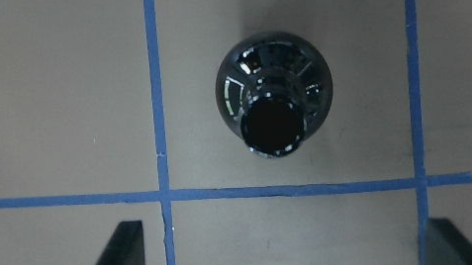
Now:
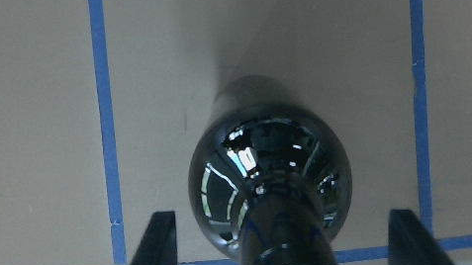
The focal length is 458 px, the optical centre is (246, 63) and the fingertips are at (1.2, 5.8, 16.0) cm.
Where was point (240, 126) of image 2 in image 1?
[251, 46]
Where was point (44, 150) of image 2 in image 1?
[105, 94]
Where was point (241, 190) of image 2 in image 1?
[247, 84]
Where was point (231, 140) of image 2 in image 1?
[243, 57]
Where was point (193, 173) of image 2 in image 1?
[218, 89]
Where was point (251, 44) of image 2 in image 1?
[271, 8]
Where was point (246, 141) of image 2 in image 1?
[255, 57]
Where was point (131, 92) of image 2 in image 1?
[174, 48]
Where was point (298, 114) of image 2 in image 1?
[298, 41]
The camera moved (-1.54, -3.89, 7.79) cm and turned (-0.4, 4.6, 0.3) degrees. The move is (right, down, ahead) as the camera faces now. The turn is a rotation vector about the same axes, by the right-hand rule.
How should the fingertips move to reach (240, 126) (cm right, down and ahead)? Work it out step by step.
In image 1: (251, 46)
Lens distortion: small
With the camera's turn undone = (251, 46) rotated by (0.4, -4.6, -0.3) degrees = (214, 43)
Parallax in y = 43 - 126 = -83 px
Pixels from centre = 43 - 63 = -20 px
Depth = (focal length * move down - pixels from centre * move ahead) / parallax = (458 * (-3.89) - (-20) * 7.79) / (-83) = (-1781.62 - (-155.8)) / (-83) = -1625.82 / (-83) = 19.6 cm
Right of the camera = (x - centre x) * depth / focal length = (240 - 246) * 19.6 / 458 = -0.3 cm
Down from the camera = (y - centre y) * depth / focal length = (126 - 63) * 19.6 / 458 = 2.7 cm
From the fingertips = (right, down, depth) - fingertips = (-0.3, 2.7, 19.6) - (1.2, 5.8, 16.0) = (-1.5, -3.1, 3.6) cm
Is that point where the fingertips would close? no
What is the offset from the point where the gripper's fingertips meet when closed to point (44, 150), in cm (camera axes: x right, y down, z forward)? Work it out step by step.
In image 1: (105, 94)
Lens distortion: small
With the camera's turn undone = (105, 94) rotated by (0.4, -4.6, -0.3) degrees = (64, 92)
Parallax in y = 92 - 150 = -58 px
Pixels from centre = 92 - 63 = 29 px
Depth = (focal length * move down - pixels from centre * move ahead) / parallax = (458 * (-3.89) - 29 * 7.79) / (-58) = (-1781.62 - 225.91) / (-58) = -2007.53 / (-58) = 34.6 cm
Right of the camera = (x - centre x) * depth / focal length = (44 - 246) * 34.6 / 458 = -15.3 cm
Down from the camera = (y - centre y) * depth / focal length = (150 - 63) * 34.6 / 458 = 6.6 cm
From the fingertips = (right, down, depth) - fingertips = (-15.3, 6.6, 34.6) - (1.2, 5.8, 16.0) = (-16.5, 0.8, 18.6) cm
Is that point where the fingertips would close? no
